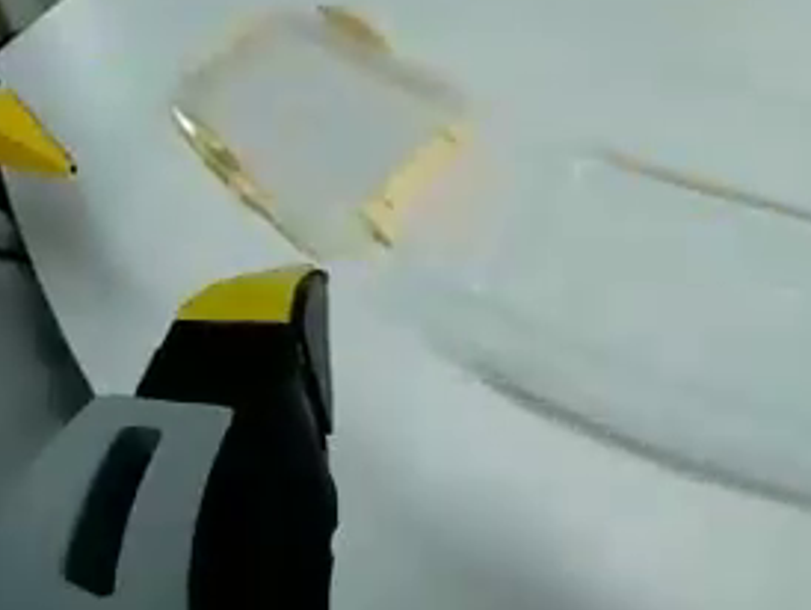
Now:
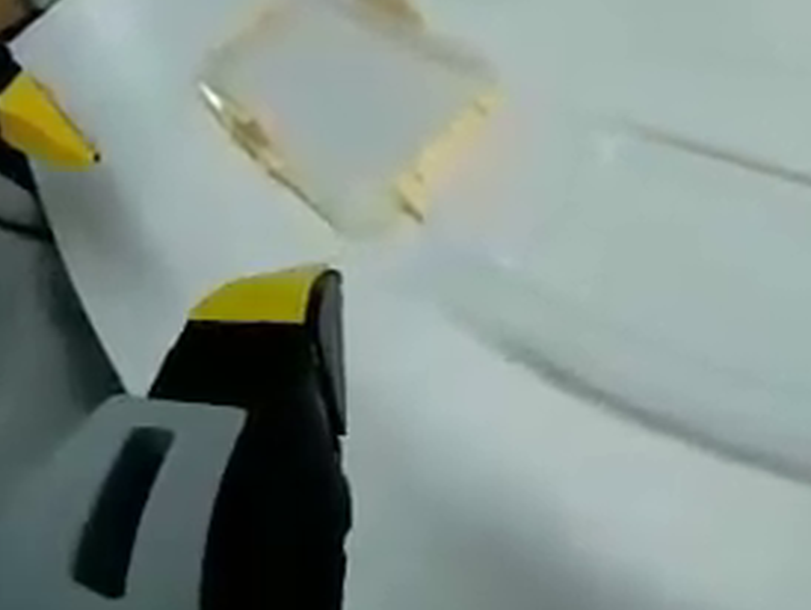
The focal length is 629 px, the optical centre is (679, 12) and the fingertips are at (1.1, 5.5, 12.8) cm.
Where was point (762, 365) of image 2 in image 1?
[733, 387]
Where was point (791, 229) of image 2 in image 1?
[759, 253]
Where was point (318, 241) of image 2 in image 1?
[294, 257]
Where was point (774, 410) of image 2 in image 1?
[747, 430]
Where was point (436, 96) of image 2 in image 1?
[406, 123]
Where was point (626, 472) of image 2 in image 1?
[602, 492]
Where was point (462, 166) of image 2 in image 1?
[431, 193]
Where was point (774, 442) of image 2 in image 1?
[748, 463]
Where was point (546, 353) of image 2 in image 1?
[517, 376]
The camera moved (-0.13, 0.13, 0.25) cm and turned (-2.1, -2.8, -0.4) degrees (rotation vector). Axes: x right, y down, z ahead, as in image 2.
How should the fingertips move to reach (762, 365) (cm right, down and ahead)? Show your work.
Same point in image 1: (733, 387)
Lens distortion: too large to triangulate
Depth: about 17.5 cm
Right of the camera: about 2.6 cm
Down from the camera: about 11.1 cm
From the fingertips = (right, down, depth) - fingertips = (2.6, 11.1, 17.5) - (1.1, 5.5, 12.8) = (1.5, 5.6, 4.7) cm
Would the fingertips close on that exact spot? no
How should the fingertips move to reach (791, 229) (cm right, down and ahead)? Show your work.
Same point in image 1: (759, 253)
Lens distortion: small
Corrected for the turn = (759, 253) rotated by (2.1, 2.8, 0.4) degrees = (788, 229)
Disparity in x = 788 - 791 = -3 px, too small to triangulate
Depth: about 21.6 cm
Right of the camera: about 4.1 cm
Down from the camera: about 7.9 cm
From the fingertips = (right, down, depth) - fingertips = (4.1, 7.9, 21.6) - (1.1, 5.5, 12.8) = (3.0, 2.4, 8.8) cm
Would the fingertips close on that exact spot? no
